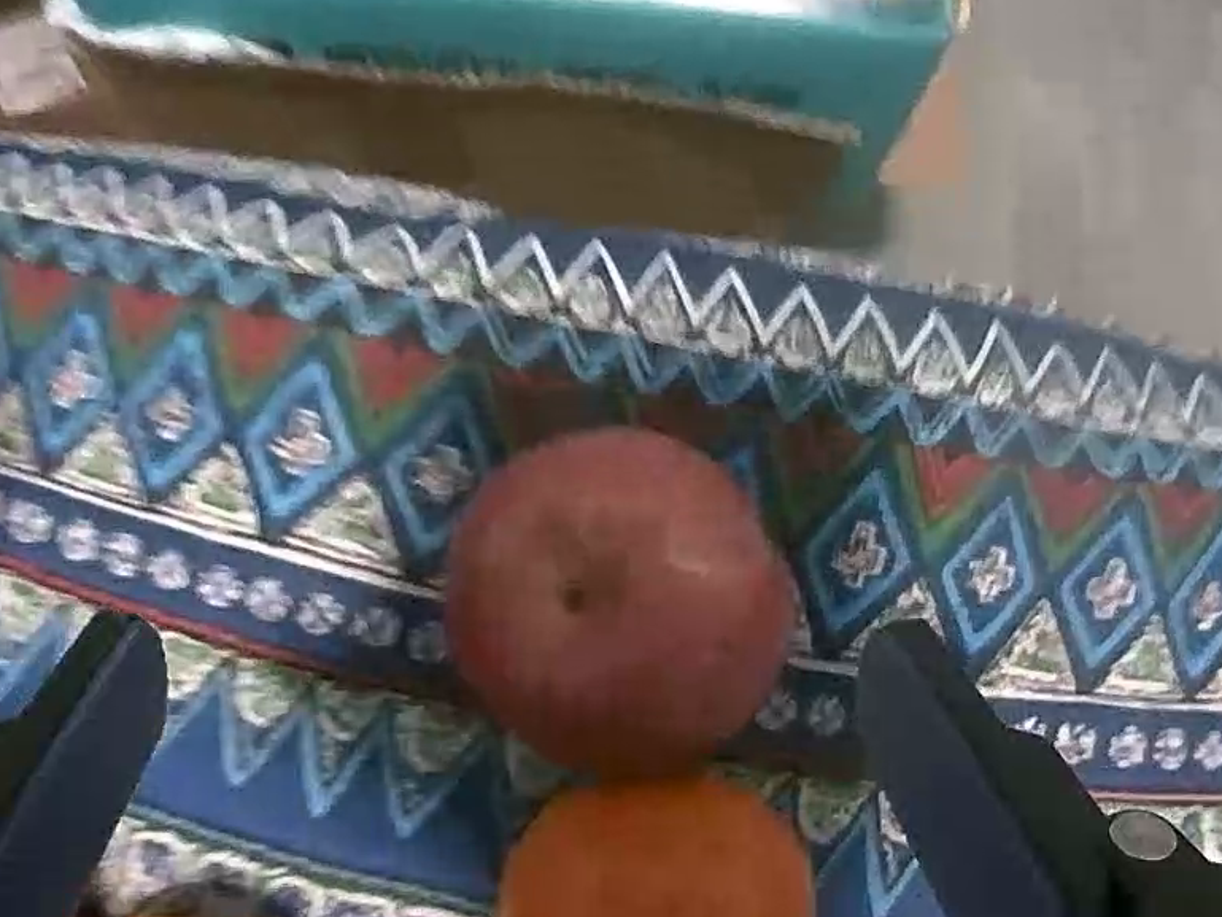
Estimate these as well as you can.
Is the round red apple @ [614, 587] narrow enough to be grasped by fingers that can open only to 20 cm? Yes or no?
Answer:
Yes.
To place the orange @ [649, 909] at the round red apple, would a person move it down or up in the picture?
Answer:
Up.
